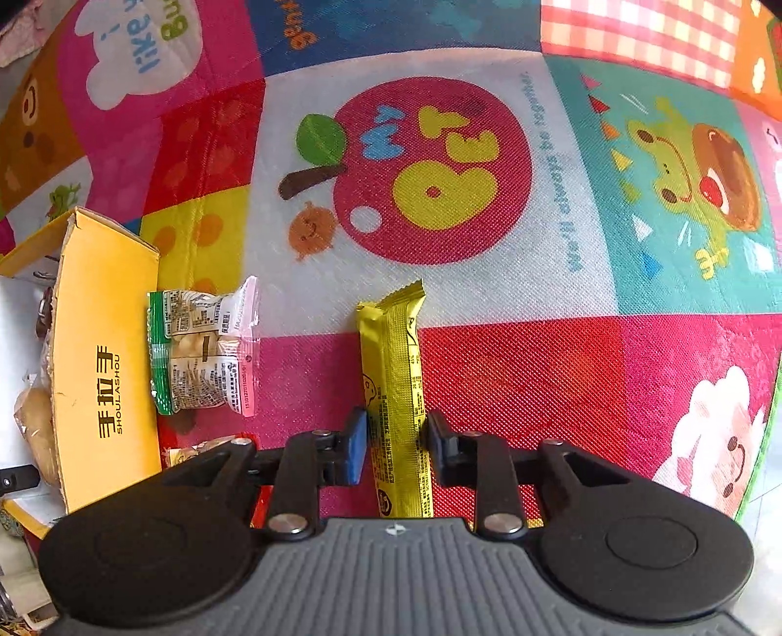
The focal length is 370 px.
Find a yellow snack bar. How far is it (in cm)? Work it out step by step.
Position in the image: (394, 372)
Opposite edges: (365, 401), (423, 399)
Apparent span = √((423 − 365)² + (401 − 399)²) = 58 px
Physical span ≈ 2.3 cm
Depth = focal length × physical span ÷ apparent span = 370 × 2.3 ÷ 58 = 14.7 cm
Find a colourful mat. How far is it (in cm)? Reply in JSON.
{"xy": [489, 294], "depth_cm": 17.3}
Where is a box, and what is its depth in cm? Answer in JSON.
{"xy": [105, 372], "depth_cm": 15.6}
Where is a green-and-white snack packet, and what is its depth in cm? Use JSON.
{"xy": [206, 352], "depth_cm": 17.0}
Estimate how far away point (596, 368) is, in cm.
16.0
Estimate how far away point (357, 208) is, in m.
0.190
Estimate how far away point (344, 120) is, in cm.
20.1
